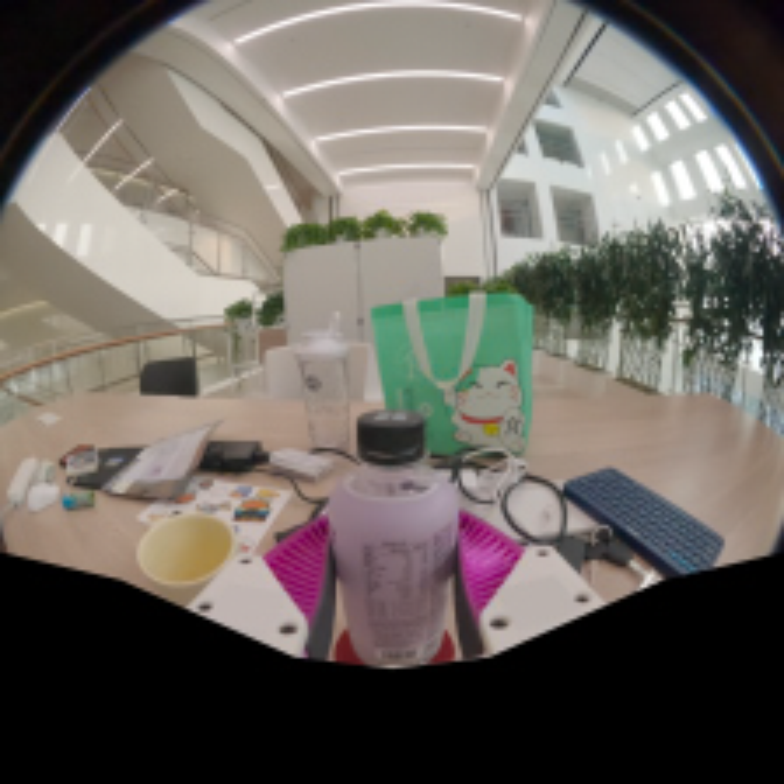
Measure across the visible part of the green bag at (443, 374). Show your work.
Actual span ~ 24.8 cm
Edge pixels: (379, 374), (530, 374)
Apparent span = 530 - 379 = 151 px
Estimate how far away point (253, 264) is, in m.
5.718
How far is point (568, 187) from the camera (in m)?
4.565
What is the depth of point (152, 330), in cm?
325.9
